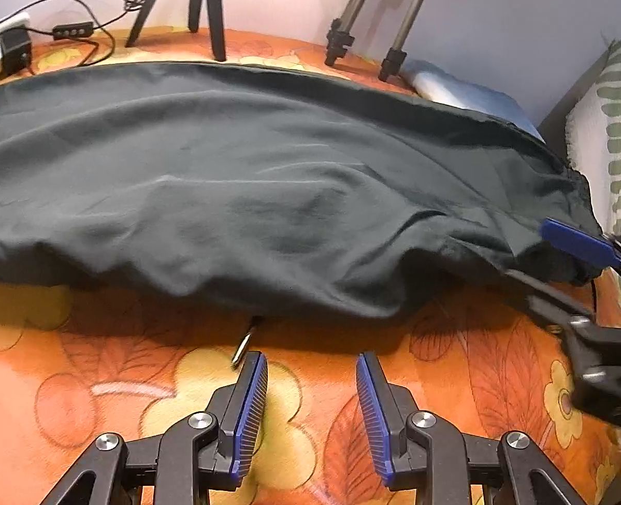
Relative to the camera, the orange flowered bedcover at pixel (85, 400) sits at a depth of 9.2 cm.
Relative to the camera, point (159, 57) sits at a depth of 26.3 cm.
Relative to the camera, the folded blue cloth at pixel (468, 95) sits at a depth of 39.9 cm.
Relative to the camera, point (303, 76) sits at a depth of 25.9 cm.
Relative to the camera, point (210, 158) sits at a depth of 18.7 cm.
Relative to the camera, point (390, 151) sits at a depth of 24.7 cm.
